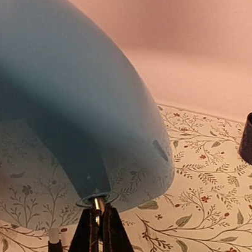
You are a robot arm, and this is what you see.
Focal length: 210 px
Seen from my wrist camera, is the thin metal pin at (97, 204) above or below my line, and how far, in mm? Up by 10 mm
